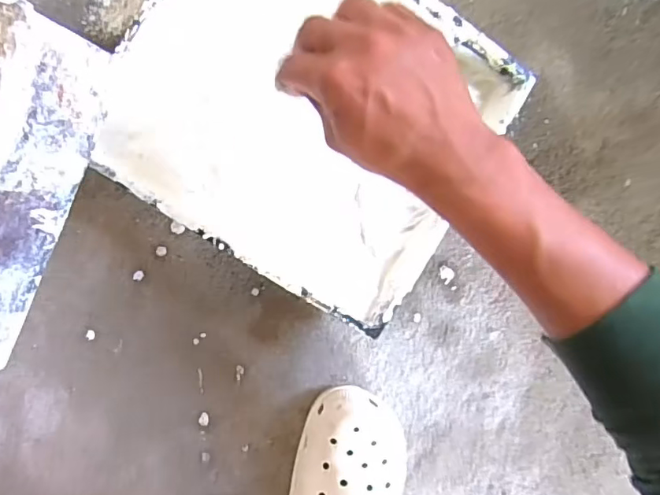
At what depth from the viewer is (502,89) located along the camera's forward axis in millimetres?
519

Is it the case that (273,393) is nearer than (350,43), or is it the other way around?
(350,43)

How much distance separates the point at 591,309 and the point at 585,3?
17.23 inches

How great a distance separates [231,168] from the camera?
45.4 cm

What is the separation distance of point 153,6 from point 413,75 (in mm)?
240

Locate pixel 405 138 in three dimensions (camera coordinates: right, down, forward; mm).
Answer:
(40, -62, 298)

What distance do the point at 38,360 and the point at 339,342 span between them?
30.3cm

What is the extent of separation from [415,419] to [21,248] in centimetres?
43.7

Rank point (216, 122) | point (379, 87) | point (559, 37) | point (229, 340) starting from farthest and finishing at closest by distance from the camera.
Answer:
point (559, 37) > point (229, 340) > point (216, 122) > point (379, 87)

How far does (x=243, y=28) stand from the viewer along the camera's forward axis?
17.09 inches

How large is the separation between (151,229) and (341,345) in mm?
232

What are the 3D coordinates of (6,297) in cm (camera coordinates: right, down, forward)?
(-23.0, 3.6, 33.2)

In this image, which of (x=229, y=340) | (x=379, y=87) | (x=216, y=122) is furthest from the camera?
(x=229, y=340)

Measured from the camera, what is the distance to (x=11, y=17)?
25.0cm

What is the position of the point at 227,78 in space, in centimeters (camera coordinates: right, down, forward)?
(-9.3, -15.0, 44.2)

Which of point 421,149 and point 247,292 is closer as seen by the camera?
point 421,149

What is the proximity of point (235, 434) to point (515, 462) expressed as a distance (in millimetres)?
326

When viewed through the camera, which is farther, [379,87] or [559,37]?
[559,37]

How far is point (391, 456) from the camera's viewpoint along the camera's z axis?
52.8cm

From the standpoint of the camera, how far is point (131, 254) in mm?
480

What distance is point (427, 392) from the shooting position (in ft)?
1.901

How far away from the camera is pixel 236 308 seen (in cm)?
51.2

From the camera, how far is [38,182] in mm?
315
